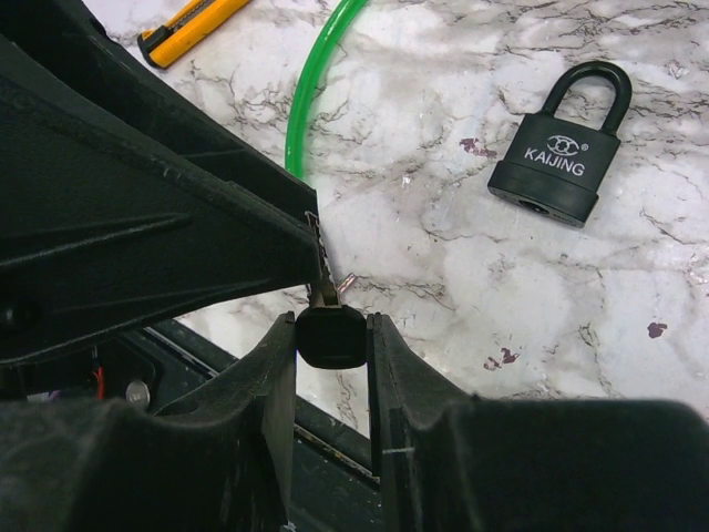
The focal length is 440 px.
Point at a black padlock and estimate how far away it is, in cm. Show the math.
Pixel: (550, 172)
Endpoints: (524, 117), (614, 154)
Apparent size = √((614 - 524)² + (154 - 117)²) = 97 px
Physical size ≈ 5.2 cm
Distance from the camera = focal length · physical size / apparent size = 440 · 5.2 / 97 = 23.6 cm
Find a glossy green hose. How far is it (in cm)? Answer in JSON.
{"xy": [296, 130], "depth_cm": 32.2}
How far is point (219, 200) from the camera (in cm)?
10.0
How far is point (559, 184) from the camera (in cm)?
23.0
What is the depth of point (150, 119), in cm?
12.2
